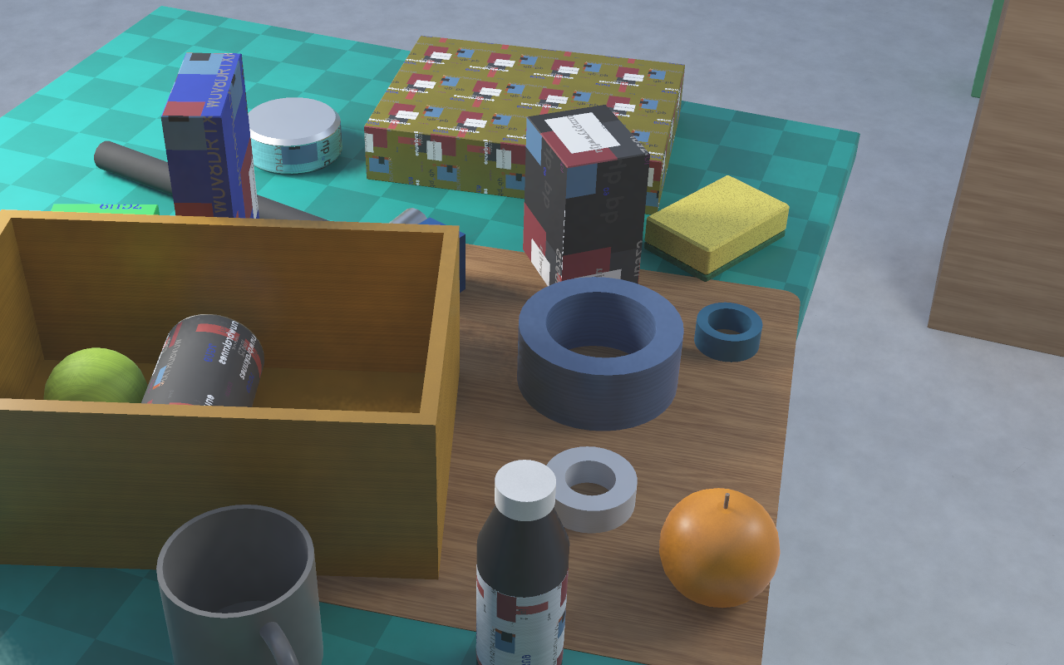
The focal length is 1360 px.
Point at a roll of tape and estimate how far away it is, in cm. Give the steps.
Pixel: (598, 381)
Edges: (518, 348), (680, 359)
Span in the image = √((680 − 518)² + (359 − 348)²) = 162 px
Actual span ≈ 10.9 cm
Depth = focal length × actual span / span in the image = 1360 × 10.9 / 162 = 91.5 cm
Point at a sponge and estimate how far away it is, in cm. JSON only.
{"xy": [716, 228], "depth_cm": 106.4}
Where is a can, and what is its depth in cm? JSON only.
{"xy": [294, 135], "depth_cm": 115.6}
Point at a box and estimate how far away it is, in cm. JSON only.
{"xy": [583, 195], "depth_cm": 97.5}
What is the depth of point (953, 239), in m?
2.104
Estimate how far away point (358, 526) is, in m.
0.776
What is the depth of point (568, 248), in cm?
99.8
